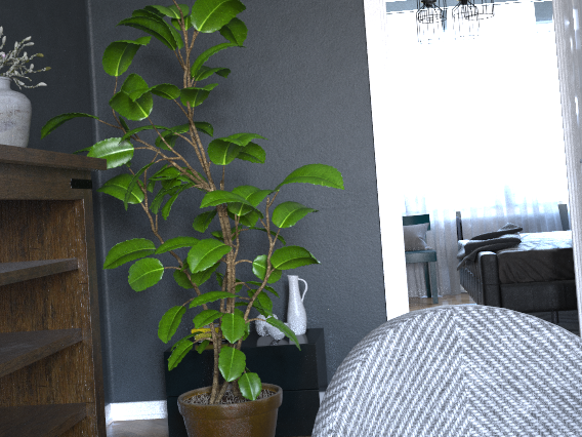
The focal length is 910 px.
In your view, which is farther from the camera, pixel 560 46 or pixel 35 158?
pixel 560 46

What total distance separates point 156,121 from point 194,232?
1.88ft

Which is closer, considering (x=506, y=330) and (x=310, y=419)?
(x=506, y=330)

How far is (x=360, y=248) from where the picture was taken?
14.2ft

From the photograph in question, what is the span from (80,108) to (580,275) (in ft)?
9.47

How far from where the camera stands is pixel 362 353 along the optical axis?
1.18 meters

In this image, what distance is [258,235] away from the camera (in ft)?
14.4

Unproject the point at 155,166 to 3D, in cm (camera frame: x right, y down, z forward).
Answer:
(-66, -25, 444)

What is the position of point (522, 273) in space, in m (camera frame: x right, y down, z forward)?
(1.54, 0.36, 6.05)

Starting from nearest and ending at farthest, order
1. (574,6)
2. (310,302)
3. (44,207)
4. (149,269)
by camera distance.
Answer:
(44,207) → (149,269) → (310,302) → (574,6)

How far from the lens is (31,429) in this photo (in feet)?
8.90

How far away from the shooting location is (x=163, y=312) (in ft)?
14.6

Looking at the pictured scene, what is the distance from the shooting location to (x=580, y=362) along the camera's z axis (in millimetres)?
1210

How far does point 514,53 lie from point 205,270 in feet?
20.0

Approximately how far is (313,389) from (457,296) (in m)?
4.99

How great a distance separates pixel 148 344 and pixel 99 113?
1.15m

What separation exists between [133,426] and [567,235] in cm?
359

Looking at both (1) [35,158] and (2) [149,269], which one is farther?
(2) [149,269]

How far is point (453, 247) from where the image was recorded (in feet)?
28.8

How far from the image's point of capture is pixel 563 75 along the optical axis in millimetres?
5114

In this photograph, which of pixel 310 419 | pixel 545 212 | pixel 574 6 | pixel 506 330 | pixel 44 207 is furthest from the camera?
pixel 545 212

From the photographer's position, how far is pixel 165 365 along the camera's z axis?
12.8ft

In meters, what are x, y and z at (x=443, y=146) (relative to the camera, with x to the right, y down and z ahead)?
(1.47, -0.70, 8.74)
